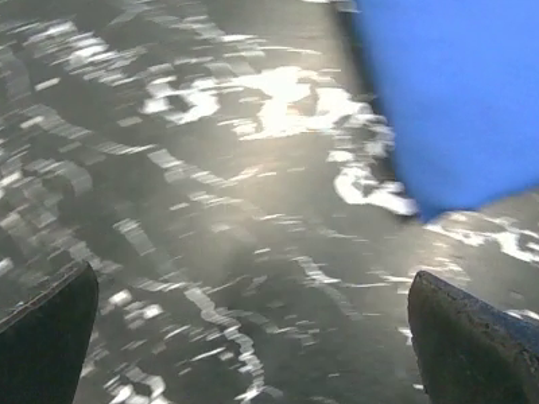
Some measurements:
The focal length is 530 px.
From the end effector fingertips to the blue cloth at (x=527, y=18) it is 199 mm.
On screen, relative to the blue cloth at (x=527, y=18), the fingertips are lower.
